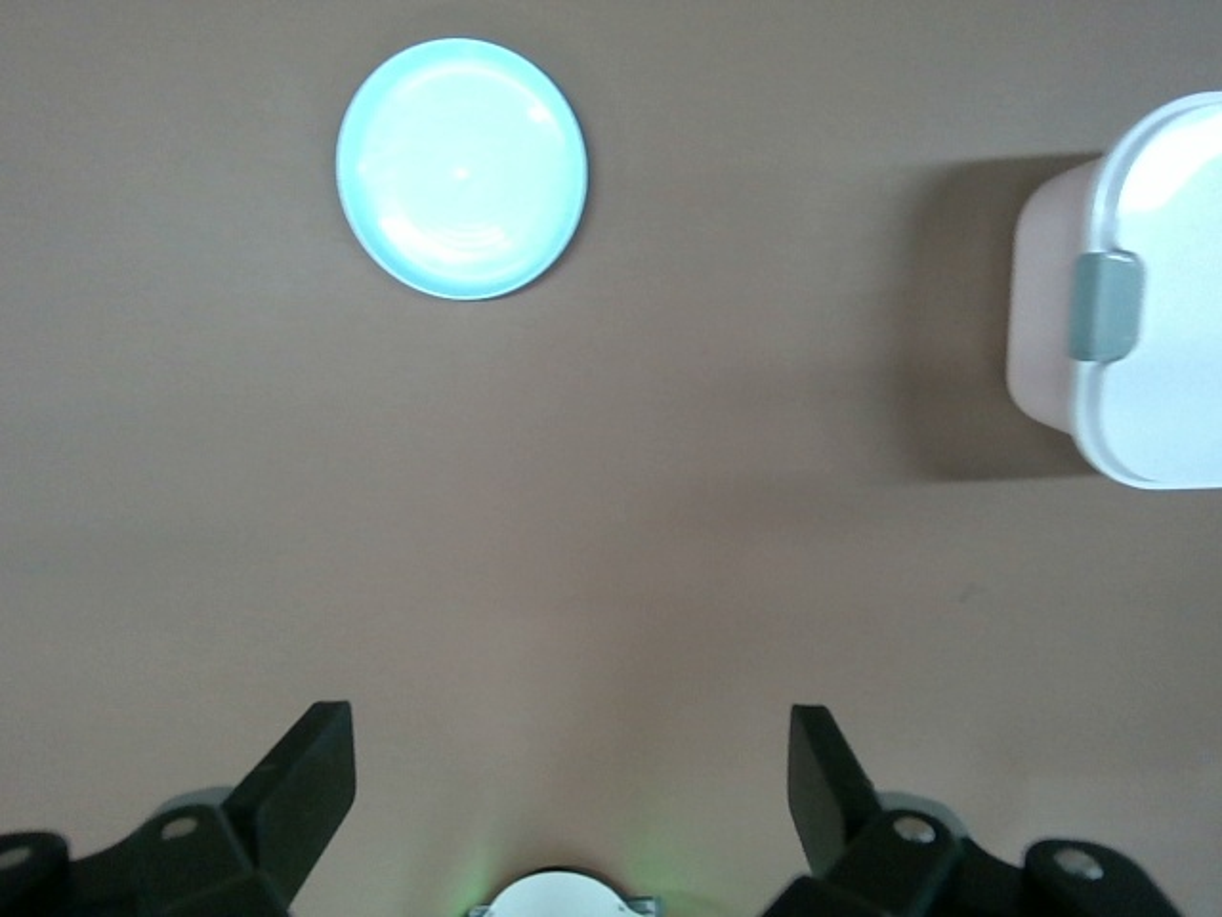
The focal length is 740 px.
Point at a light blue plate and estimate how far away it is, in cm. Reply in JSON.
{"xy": [461, 157], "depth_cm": 56.1}
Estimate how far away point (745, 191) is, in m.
0.575
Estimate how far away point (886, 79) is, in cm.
55.9
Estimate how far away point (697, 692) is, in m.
0.669
